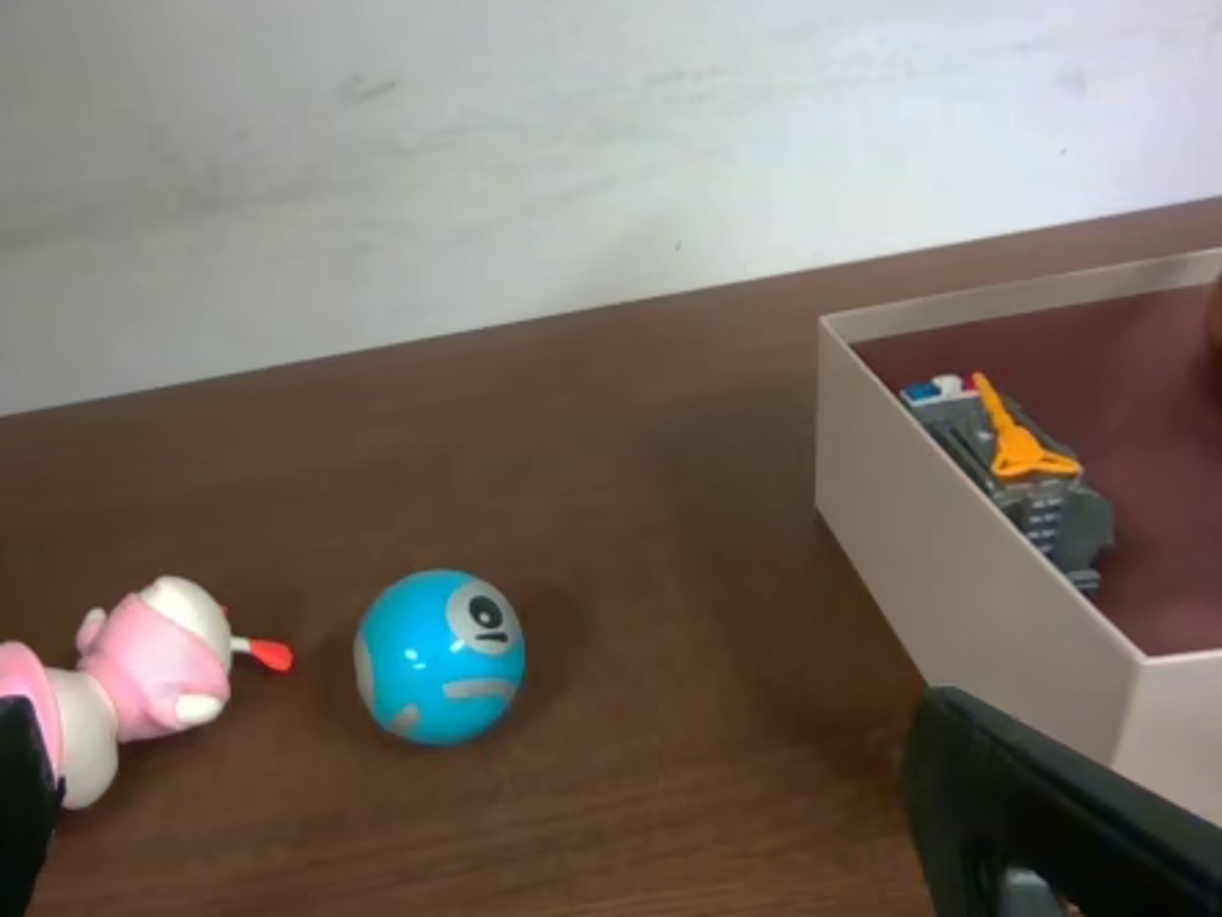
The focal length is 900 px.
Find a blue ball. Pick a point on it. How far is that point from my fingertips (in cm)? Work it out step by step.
Where the fingertips would meet: at (477, 740), depth ≈ 9.5 cm
Blue ball: at (437, 641), depth ≈ 28.8 cm
Ahead = object depth - fingertip depth = 28.8 - 9.5 = 19.3 cm
Right of the fingertips ≈ -1.5 cm
Down from the fingertips ≈ 3.6 cm
Straight-line distance = √(ahead² + right² + down²) = √(19.3² + (-1.5)² + 3.6²) = 19.7 cm
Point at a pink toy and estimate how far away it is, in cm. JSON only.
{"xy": [144, 687], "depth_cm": 32.0}
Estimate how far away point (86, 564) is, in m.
0.46
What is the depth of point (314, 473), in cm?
49.9
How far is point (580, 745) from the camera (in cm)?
30.7
